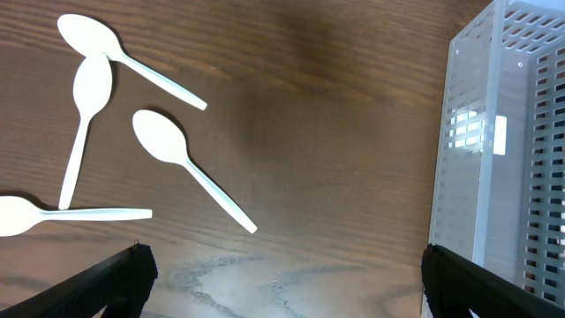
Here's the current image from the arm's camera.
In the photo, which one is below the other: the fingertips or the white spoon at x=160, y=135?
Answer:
The fingertips.
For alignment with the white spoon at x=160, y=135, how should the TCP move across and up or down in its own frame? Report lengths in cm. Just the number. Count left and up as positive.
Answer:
12.9, -3.6
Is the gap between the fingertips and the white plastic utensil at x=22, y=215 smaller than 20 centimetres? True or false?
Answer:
False.
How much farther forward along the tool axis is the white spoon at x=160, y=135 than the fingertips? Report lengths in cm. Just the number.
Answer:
20.6
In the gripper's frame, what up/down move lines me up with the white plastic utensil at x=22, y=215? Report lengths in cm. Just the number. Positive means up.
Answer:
-9.9
